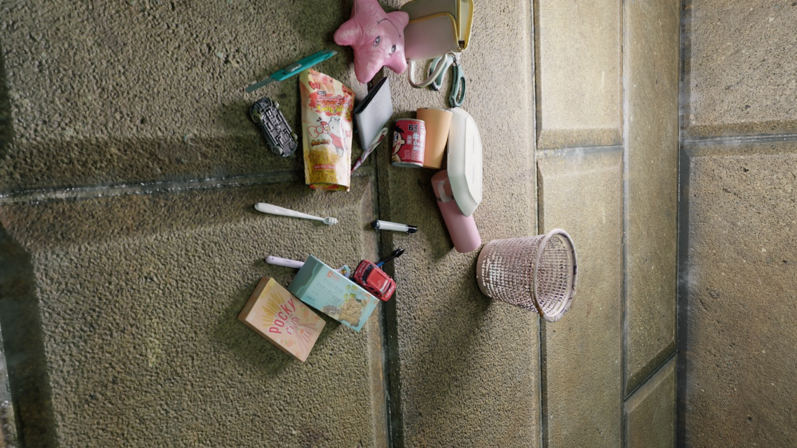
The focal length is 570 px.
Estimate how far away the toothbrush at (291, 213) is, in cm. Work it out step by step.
Opposite edges: (253, 205), (337, 222)
Real size parallel to the image plane ~ 15.2 cm
Size in pixels = sqrt((337 - 253)**2 + (222 - 205)**2) = 86 px
Distance = focal length * real size / size in pixels = 570 * 15.2 / 86 = 100.7 cm
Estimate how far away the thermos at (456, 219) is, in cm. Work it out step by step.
Opposite edges: (440, 170), (471, 252)
Real size parallel to the image plane ~ 20.0 cm
Size in pixels = sqrt((471 - 440)**2 + (252 - 170)**2) = 88 px
Distance = focal length * real size / size in pixels = 570 * 20.0 / 88 = 129.5 cm
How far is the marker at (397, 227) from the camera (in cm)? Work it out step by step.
Opposite edges: (371, 223), (417, 230)
Real size parallel to the image plane ~ 9.8 cm
Size in pixels = sqrt((417 - 371)**2 + (230 - 223)**2) = 47 px
Distance = focal length * real size / size in pixels = 570 * 9.8 / 47 = 118.9 cm
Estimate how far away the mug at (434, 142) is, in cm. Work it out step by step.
Opposite edges: (434, 108), (427, 168)
Real size parallel to the image plane ~ 12.9 cm
Size in pixels = sqrt((434 - 427)**2 + (168 - 108)**2) = 60 px
Distance = focal length * real size / size in pixels = 570 * 12.9 / 60 = 122.5 cm
